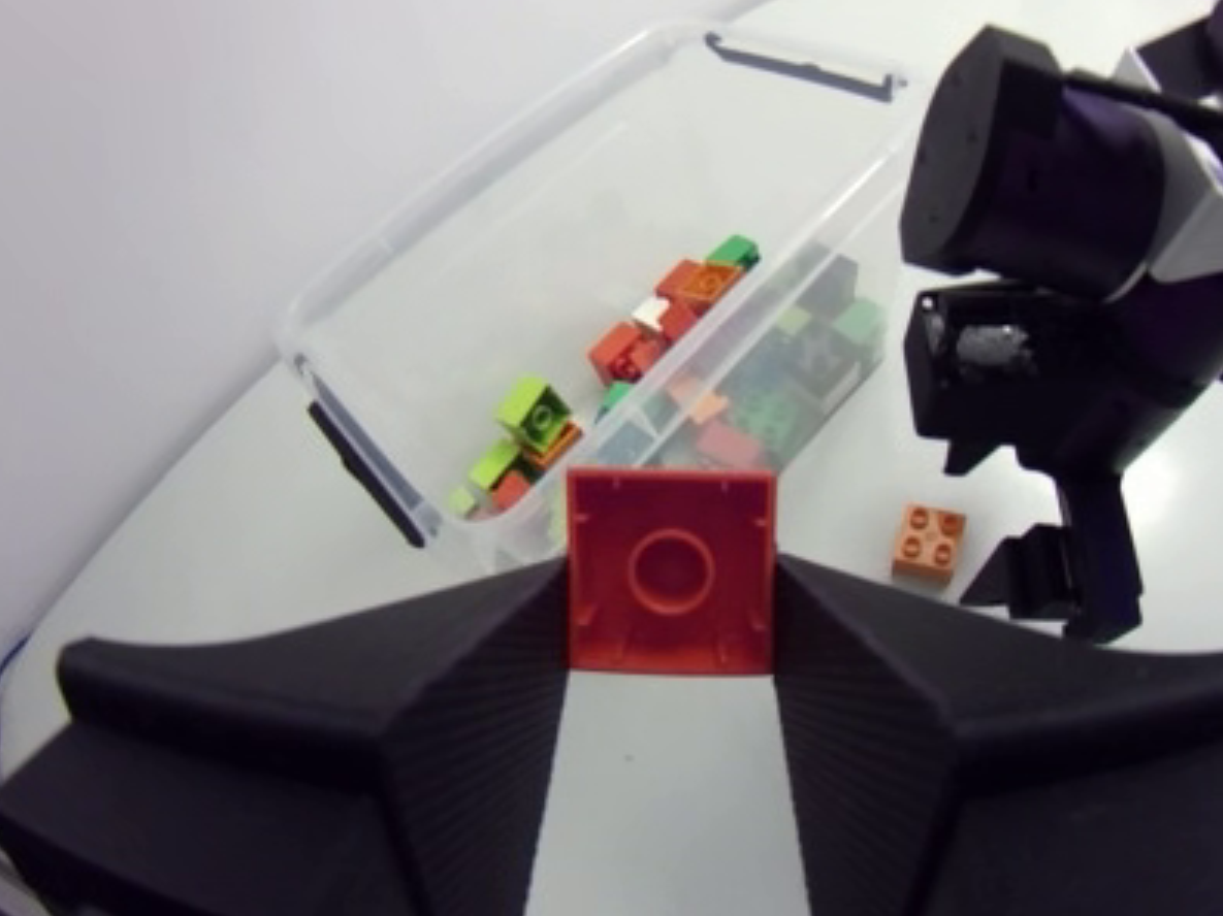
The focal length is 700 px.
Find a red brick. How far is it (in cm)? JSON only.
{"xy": [673, 564], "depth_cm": 10.5}
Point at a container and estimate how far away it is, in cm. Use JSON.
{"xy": [425, 249], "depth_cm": 32.8}
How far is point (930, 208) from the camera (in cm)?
17.1
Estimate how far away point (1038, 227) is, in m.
0.15
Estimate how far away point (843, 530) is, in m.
0.35
